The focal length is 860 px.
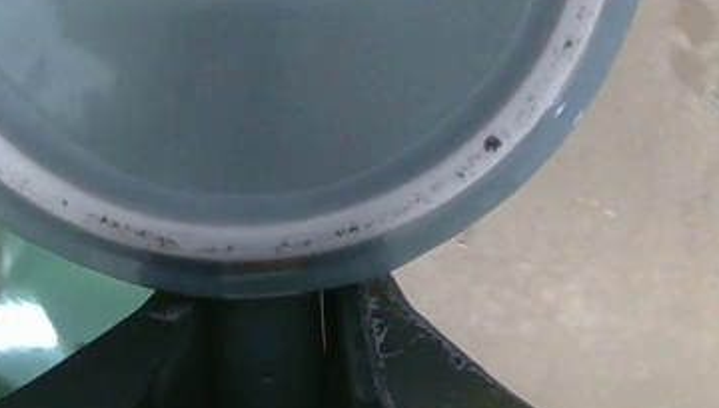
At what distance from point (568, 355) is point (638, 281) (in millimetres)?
27

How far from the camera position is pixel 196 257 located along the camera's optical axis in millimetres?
111

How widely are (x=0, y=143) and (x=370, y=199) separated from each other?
0.157 feet

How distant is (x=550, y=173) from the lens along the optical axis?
217 mm

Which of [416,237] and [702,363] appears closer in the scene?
[416,237]

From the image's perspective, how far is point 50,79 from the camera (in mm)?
110

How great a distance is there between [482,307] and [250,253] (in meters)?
0.12

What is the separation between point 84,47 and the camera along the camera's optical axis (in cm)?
11.0

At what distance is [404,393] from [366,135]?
4.1cm

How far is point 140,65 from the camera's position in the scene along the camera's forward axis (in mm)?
111

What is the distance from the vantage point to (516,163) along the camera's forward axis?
0.374ft

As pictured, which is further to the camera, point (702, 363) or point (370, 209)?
point (702, 363)

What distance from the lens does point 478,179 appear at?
11.3 centimetres

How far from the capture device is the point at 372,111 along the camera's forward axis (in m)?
0.12

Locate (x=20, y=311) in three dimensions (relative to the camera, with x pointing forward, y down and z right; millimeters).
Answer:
(200, 24, -78)

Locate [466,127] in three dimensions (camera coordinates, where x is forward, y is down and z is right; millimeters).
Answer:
(114, -10, 14)

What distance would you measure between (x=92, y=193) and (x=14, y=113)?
0.01m

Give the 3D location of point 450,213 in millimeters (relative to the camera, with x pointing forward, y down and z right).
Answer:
(114, 1, 12)

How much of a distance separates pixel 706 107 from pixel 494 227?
0.06 metres

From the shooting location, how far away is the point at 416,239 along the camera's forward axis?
115 millimetres
